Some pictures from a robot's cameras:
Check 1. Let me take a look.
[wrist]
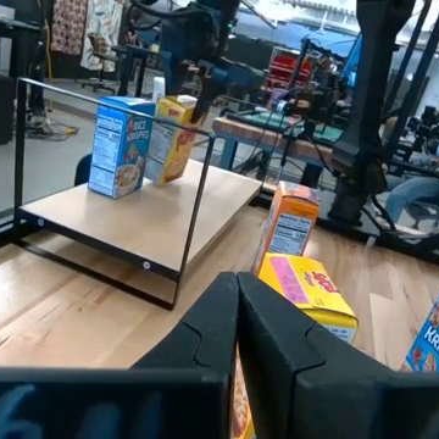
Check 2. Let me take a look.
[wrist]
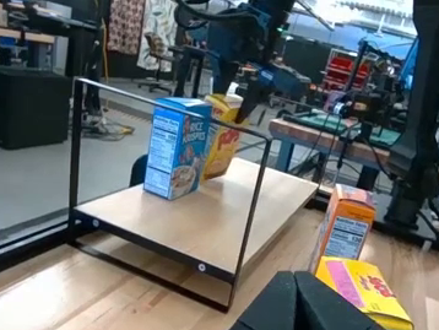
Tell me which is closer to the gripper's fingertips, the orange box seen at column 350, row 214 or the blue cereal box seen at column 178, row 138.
The orange box.

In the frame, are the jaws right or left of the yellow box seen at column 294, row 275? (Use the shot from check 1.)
Left.

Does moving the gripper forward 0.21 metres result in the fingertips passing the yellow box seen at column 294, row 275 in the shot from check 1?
Yes.

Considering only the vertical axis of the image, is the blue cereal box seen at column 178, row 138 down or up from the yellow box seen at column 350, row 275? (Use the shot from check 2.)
Up.

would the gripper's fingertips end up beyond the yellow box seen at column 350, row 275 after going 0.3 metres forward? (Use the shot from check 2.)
Yes.

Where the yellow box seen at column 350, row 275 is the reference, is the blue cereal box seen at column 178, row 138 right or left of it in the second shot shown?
Left.

